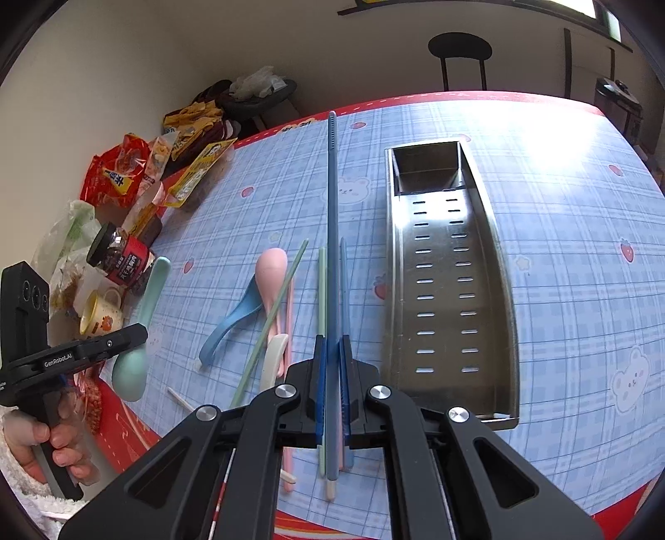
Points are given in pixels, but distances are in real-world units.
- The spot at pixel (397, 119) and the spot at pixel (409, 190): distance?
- 7.3 inches.
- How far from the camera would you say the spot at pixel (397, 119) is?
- 14.2 inches.
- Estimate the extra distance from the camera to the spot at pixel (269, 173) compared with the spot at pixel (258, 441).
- 14.0 inches.
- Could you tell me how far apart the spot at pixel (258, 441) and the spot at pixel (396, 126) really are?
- 16.9 inches.
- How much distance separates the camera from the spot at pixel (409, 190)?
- 10.9 inches.
